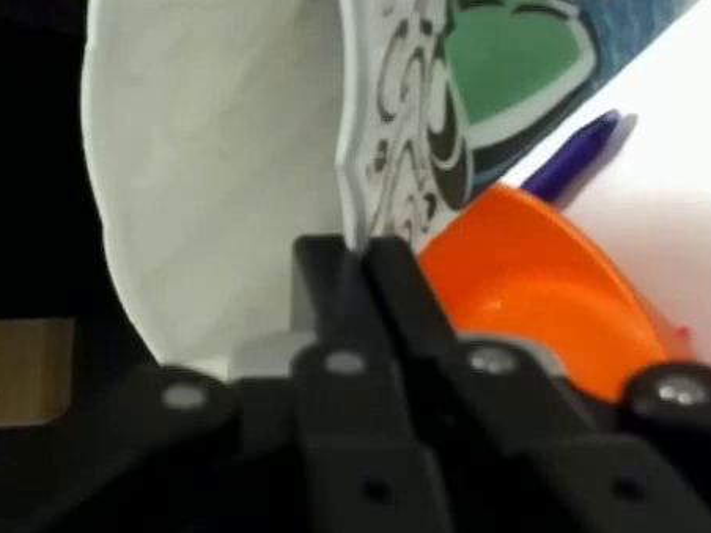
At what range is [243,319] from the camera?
0.633ft

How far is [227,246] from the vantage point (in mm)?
191

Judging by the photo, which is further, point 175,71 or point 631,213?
point 631,213

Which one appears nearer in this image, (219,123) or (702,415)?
(702,415)

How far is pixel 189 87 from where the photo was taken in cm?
18.3

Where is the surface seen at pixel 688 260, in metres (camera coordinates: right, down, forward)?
(0.099, -0.003, 0.375)

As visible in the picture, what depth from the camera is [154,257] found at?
18.8 cm

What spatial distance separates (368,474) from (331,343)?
0.034 meters

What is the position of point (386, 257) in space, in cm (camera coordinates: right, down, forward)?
(0.4, -0.1, 16.2)

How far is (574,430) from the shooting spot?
0.119 metres

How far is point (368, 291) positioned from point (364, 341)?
1.6 centimetres

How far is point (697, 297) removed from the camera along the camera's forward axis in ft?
1.226

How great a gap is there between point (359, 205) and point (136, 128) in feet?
0.141

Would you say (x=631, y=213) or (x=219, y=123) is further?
(x=631, y=213)

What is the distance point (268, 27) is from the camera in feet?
0.601

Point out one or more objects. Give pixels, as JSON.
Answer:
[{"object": "purple pen", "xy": [573, 158]}]

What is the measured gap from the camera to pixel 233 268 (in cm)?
19.2

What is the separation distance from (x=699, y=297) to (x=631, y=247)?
0.086 feet
